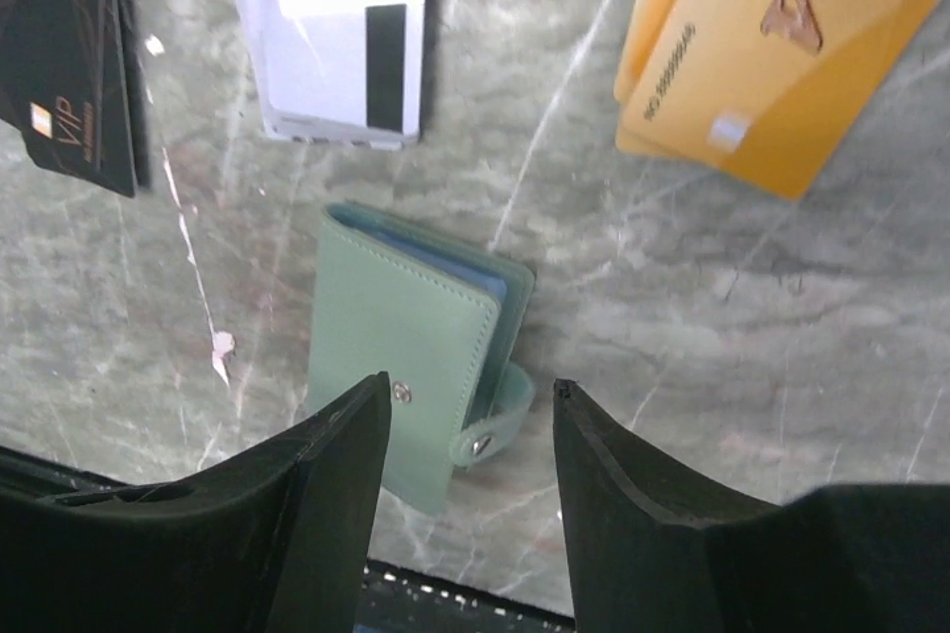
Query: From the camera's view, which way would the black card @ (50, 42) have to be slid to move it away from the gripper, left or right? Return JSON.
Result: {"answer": "left"}
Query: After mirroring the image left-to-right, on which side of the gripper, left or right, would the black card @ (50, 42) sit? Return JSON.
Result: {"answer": "right"}
